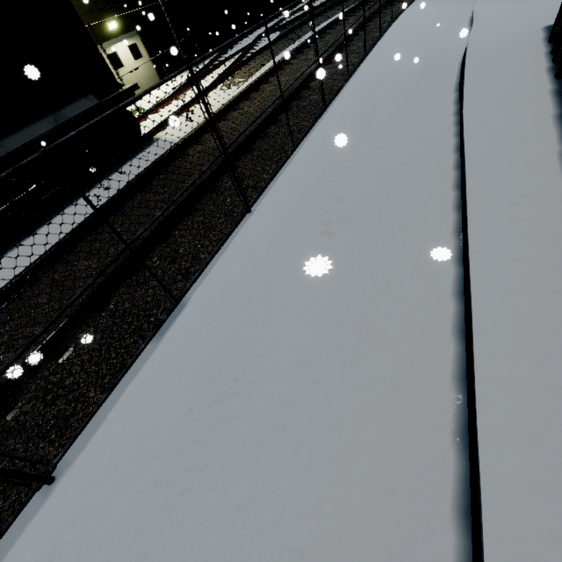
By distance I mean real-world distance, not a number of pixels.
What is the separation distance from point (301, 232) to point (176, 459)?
3.14 metres

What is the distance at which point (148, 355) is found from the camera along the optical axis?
3.38 metres

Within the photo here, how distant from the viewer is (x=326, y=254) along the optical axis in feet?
12.9

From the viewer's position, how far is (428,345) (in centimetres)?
289

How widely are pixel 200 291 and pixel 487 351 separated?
3216 millimetres

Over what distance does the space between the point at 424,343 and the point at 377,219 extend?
2.16 metres

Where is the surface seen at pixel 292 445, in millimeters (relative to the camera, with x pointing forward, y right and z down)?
(2619, 110, 1535)

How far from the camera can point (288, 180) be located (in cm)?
523

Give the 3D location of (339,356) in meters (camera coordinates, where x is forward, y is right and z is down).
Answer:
(3.05, 0.63, 0.83)

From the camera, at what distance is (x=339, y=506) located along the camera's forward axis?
2244 millimetres

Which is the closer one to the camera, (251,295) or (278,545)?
(278,545)

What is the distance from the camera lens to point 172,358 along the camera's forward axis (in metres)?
3.26

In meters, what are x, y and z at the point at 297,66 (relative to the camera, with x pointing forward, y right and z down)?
(10.28, 0.59, -7.86)

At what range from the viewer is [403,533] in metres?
2.04

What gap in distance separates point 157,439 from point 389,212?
429cm

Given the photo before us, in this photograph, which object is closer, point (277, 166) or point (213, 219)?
point (213, 219)

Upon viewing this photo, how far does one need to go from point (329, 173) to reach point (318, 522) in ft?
15.7

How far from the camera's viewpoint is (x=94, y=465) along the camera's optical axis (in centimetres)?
273

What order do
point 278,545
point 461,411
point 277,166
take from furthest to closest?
1. point 277,166
2. point 461,411
3. point 278,545

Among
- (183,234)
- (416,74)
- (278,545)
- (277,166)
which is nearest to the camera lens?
(278,545)

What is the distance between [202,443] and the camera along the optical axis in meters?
2.82

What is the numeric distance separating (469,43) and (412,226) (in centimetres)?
661

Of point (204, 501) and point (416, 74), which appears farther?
point (416, 74)
